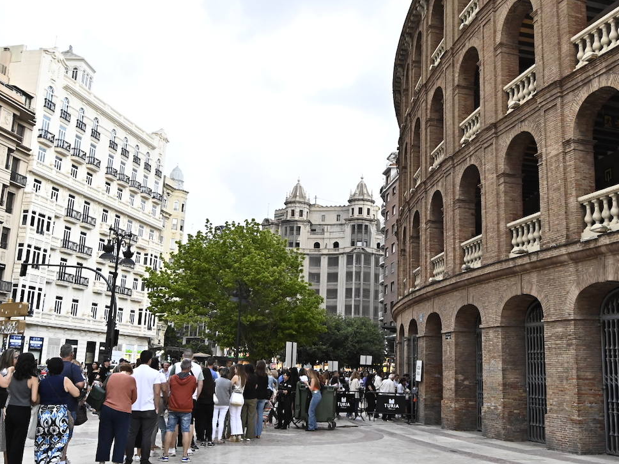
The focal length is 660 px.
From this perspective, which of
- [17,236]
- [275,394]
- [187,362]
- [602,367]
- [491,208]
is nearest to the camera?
[187,362]

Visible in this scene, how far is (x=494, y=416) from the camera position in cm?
1709

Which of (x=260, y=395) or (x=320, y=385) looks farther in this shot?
(x=320, y=385)

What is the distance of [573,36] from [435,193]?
8820 millimetres

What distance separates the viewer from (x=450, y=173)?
70.9 ft

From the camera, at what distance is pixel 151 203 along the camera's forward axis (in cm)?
6737

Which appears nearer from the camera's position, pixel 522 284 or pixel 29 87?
pixel 522 284

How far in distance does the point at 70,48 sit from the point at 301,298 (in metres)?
38.2

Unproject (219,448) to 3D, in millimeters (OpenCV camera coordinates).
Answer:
(-1920, 4626, 14407)

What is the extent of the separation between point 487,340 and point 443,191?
620 centimetres

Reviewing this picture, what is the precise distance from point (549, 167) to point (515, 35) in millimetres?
5011

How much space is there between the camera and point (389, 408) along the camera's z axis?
79.4ft

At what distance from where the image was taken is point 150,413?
1091cm

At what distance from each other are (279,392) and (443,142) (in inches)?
394

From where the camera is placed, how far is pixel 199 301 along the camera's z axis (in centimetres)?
4001

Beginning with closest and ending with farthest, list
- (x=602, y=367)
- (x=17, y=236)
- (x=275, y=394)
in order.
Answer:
(x=602, y=367) → (x=275, y=394) → (x=17, y=236)

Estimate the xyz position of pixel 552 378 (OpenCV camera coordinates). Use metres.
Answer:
(5.57, 3.36, 14.88)

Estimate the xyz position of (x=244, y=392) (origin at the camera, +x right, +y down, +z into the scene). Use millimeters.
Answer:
(-1552, 3864, 16188)

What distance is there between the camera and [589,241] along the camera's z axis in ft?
45.0

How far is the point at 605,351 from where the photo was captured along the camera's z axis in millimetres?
14341

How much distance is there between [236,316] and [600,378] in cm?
2698

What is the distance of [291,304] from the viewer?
41575mm
